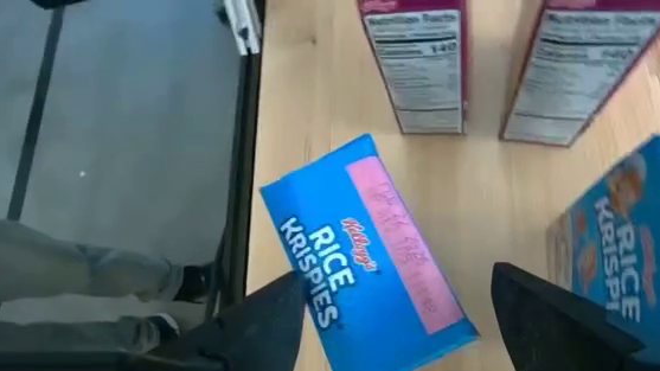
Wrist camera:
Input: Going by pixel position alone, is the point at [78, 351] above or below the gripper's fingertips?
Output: Below
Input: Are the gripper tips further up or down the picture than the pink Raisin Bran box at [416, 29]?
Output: Down
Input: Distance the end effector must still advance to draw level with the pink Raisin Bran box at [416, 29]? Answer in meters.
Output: Around 0.071 m
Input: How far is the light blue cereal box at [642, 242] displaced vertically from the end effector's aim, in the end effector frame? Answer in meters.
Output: 0.009 m up
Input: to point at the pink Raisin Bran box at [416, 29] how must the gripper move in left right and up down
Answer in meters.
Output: 0.010 m to the right, 0.071 m up
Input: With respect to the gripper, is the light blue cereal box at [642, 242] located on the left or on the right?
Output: Right
